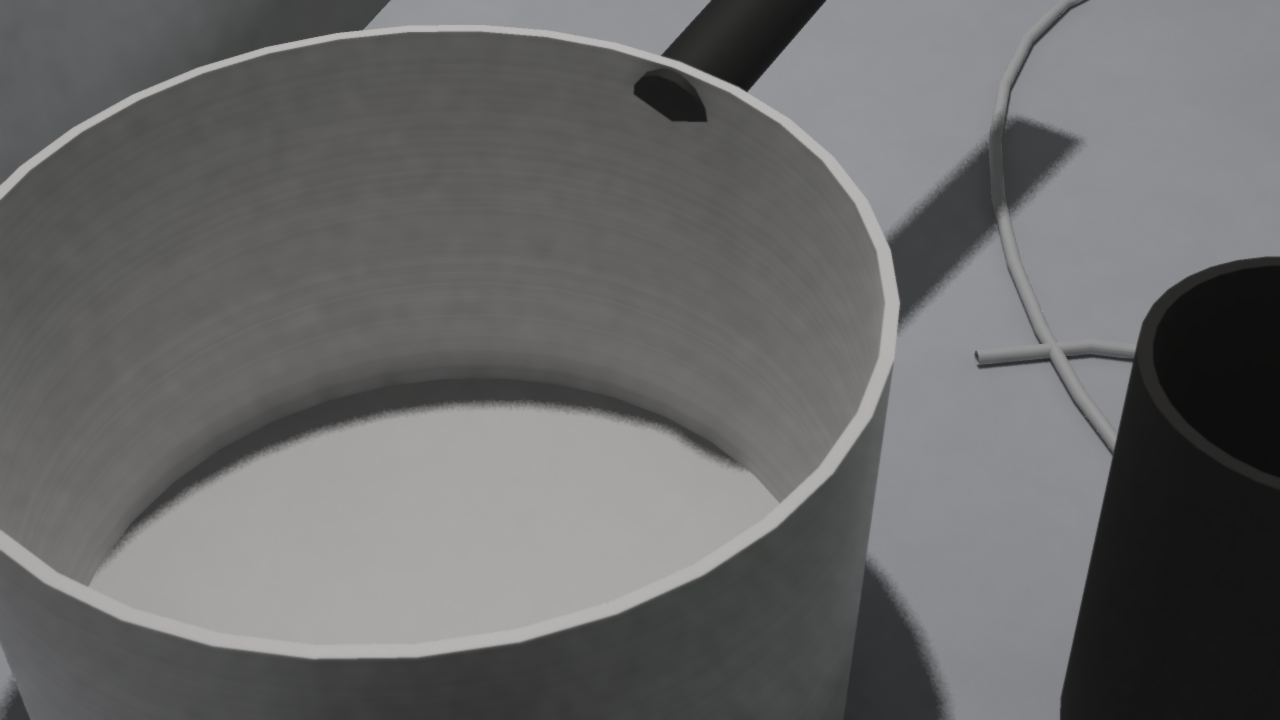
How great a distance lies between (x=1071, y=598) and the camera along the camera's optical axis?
483 mm

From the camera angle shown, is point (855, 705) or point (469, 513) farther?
point (469, 513)

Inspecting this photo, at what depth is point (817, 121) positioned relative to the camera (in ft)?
2.103

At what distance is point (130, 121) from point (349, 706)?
0.178 m

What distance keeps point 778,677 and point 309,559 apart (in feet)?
0.515

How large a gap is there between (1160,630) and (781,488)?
12.8cm

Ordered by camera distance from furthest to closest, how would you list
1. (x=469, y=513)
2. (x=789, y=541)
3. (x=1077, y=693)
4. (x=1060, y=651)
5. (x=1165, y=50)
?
(x=1165, y=50), (x=469, y=513), (x=1060, y=651), (x=1077, y=693), (x=789, y=541)

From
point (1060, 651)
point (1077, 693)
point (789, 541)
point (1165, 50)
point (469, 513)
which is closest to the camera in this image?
point (789, 541)

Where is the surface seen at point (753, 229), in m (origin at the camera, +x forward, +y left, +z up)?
(0.464, -0.027, 0.031)

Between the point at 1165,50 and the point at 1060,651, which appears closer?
the point at 1060,651

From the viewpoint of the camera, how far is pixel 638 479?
0.510m

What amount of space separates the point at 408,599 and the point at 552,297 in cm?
9.3

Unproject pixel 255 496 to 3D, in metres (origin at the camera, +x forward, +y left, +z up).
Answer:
(0.506, 0.101, -0.036)

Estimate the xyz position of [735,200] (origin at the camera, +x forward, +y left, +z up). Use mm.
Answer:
(464, -23, 38)

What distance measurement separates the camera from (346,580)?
1.587ft

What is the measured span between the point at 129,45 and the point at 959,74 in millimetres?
277

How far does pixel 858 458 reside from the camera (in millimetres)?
367

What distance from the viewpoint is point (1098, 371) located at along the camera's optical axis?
21.51 inches

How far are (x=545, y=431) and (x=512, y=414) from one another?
0.012 m

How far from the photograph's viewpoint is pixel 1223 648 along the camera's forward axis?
38.4 cm

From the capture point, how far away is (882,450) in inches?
20.59

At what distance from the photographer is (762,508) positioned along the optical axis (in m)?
0.501

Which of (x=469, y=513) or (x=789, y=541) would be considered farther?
(x=469, y=513)
